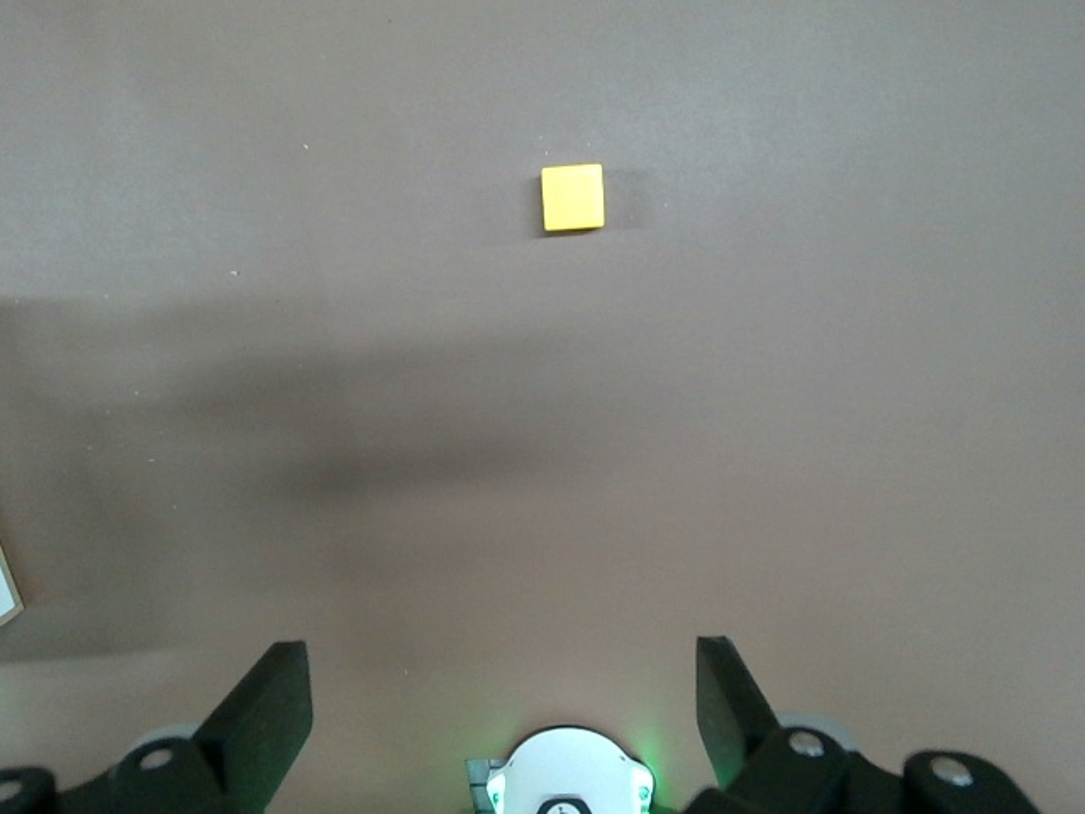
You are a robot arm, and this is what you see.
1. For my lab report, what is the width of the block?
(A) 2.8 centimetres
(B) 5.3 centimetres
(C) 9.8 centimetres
(B) 5.3 centimetres
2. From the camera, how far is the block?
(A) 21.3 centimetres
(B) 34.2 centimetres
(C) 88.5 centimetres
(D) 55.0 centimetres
(D) 55.0 centimetres
